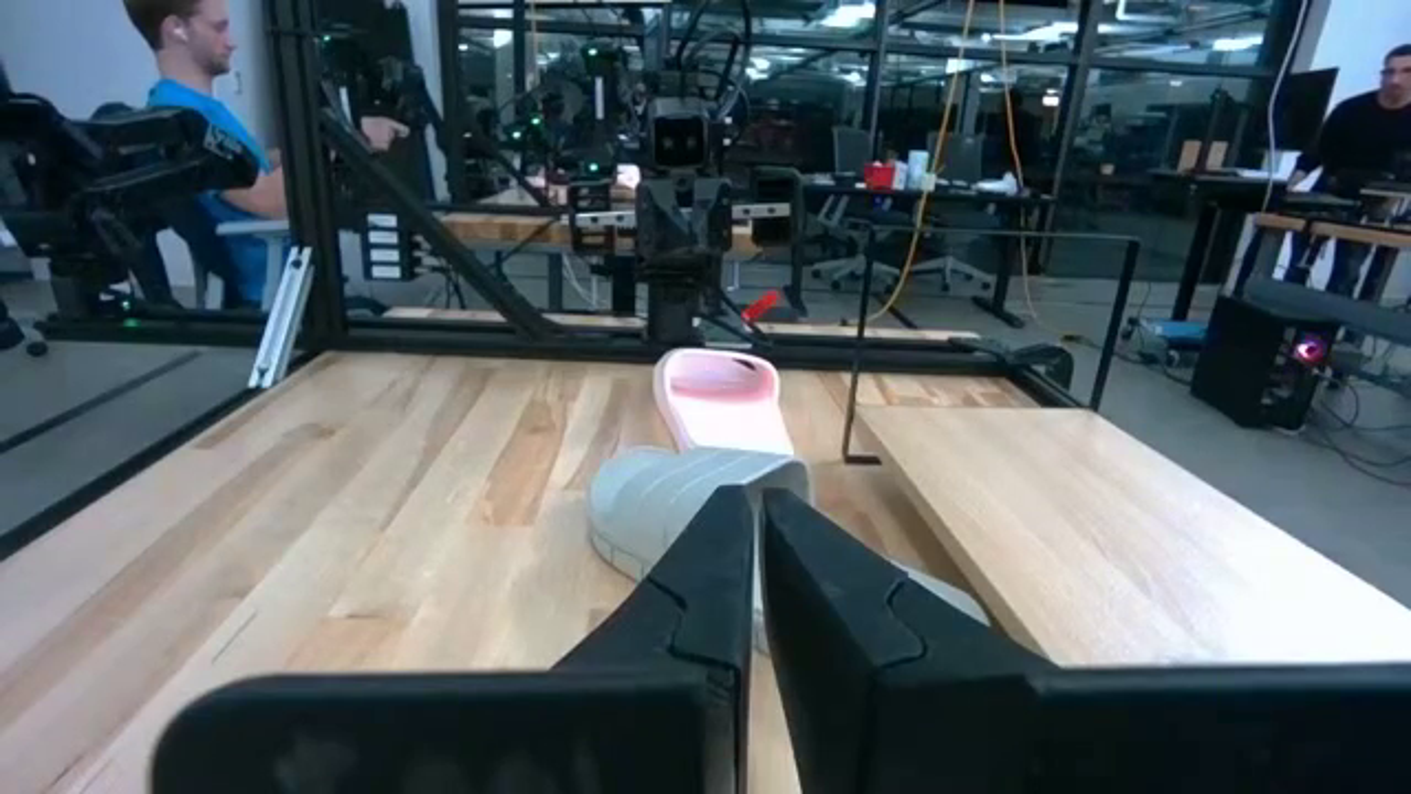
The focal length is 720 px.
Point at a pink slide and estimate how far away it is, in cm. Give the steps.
Position in the image: (717, 384)
Opposite edges: (656, 398), (778, 403)
Size in the image = √((778 − 656)² + (403 − 398)²) = 122 px
Physical size ≈ 10.0 cm
Depth = focal length × physical size ÷ size in the image = 720 × 10.0 ÷ 122 = 59.0 cm
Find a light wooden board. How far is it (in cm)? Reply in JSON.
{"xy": [1129, 572], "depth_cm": 35.3}
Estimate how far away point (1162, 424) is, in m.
3.06
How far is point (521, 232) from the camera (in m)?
1.76
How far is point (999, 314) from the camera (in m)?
4.58
